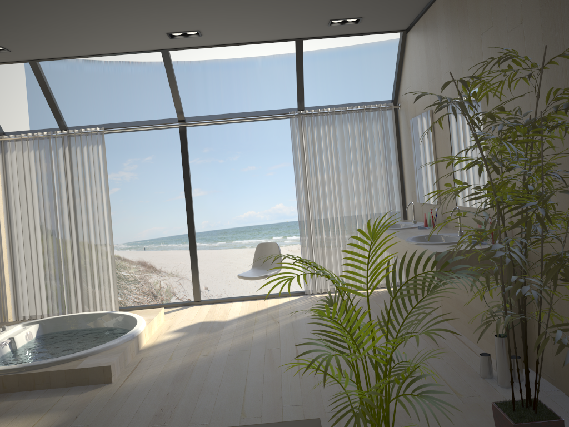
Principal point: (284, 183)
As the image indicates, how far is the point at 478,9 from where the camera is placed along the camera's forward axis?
3357 mm

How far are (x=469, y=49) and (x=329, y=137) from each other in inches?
87.0

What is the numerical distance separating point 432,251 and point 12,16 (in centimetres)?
356

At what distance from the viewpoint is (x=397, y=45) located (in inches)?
602

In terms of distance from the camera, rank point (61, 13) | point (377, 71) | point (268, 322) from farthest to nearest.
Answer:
point (377, 71), point (268, 322), point (61, 13)

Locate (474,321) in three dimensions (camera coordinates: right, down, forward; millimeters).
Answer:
(1376, 993, 3566)

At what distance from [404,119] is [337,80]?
10600 mm

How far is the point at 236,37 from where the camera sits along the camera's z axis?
4801 millimetres

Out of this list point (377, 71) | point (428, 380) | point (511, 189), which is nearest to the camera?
point (511, 189)

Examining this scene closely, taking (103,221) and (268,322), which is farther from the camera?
(103,221)

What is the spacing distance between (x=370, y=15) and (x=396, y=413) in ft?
10.9

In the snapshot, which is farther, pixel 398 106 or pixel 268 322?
pixel 398 106

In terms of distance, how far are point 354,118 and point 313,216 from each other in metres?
1.20

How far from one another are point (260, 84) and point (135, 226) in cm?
598

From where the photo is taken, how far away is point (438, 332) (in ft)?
12.9

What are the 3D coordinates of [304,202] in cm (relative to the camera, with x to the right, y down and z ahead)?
(22, 21, 560)

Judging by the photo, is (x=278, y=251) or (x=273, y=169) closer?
(x=278, y=251)

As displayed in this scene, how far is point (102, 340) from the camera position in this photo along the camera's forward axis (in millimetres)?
4455

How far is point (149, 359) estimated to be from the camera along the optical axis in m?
3.88

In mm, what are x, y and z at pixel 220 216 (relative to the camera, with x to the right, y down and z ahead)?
(-2048, 1048, 15834)

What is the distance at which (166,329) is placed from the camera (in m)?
4.69

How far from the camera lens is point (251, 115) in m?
5.65

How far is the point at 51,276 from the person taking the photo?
5495 millimetres
